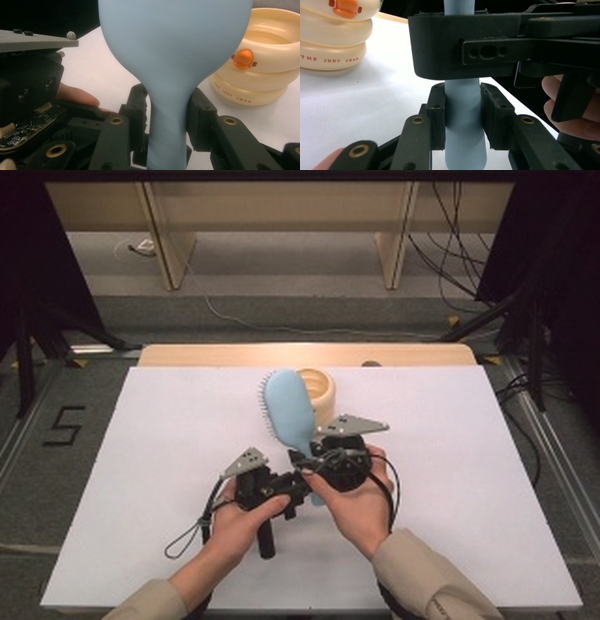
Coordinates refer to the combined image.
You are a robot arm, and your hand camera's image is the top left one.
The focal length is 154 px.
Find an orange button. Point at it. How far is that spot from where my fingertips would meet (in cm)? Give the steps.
Where the fingertips would meet: at (161, 94), depth: about 11.2 cm
Orange button: at (244, 59), depth: about 16.0 cm
Ahead = object depth - fingertip depth = 16.0 - 11.2 = 4.8 cm
Right of the fingertips: about 9.0 cm
Down from the fingertips: about -3.3 cm
Total distance = sqrt(ahead^2 + right^2 + down^2) = sqrt(4.8^2 + 9.0^2 + (-3.3)^2) = 10.7 cm
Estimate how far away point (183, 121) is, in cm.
8.4
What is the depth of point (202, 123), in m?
0.072
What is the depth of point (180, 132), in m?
0.084
